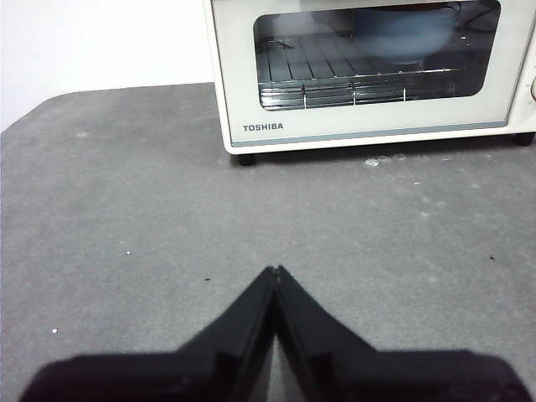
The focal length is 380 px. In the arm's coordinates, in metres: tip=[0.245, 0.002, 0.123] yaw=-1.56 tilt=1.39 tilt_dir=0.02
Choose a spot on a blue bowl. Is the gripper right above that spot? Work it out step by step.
Blue bowl: at (400, 37)
Spot straight below the gripper: below the picture
Error right in the picture ≈ 0.117 m
Error up in the picture ≈ 0.291 m
Picture right, in the arm's axes = (cos(yaw), sin(yaw)) = (cos(-1.56), sin(-1.56)) = (0.011, -1.000)
Picture up, in the arm's axes = (-sin(yaw), cos(yaw)) = (1.000, 0.011)
Move = error right × picture right + error up × picture up = 0.117 × (0.011, -1.000) + 0.291 × (1.000, 0.011) = (0.292, -0.114) m
Target = tip + move = (0.245, 0.002) + (0.292, -0.114) = (0.537, -0.112) m
Length of the move = √(0.292² + (-0.114)²) = 0.313 m
Lined up (within 0.02 m)? 0.313 ≥ 0.02, so no
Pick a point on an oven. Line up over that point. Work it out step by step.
Oven: at (432, 79)
Spot straight below the gripper: below the picture
Error right in the picture ≈ 0.154 m
Error up in the picture ≈ 0.293 m
Picture right, in the arm's axes = (cos(yaw), sin(yaw)) = (cos(-1.56), sin(-1.56)) = (0.011, -1.000)
Picture up, in the arm's axes = (-sin(yaw), cos(yaw)) = (1.000, 0.011)
Move = error right × picture right + error up × picture up = 0.154 × (0.011, -1.000) + 0.293 × (1.000, 0.011) = (0.295, -0.151) m
Target = tip + move = (0.245, 0.002) + (0.295, -0.151) = (0.540, -0.149) m
Length of the move = √(0.295² + (-0.151)²) = 0.331 m
Lined up before the move (within 0.02 m)? 0.331 ≥ 0.02, so no
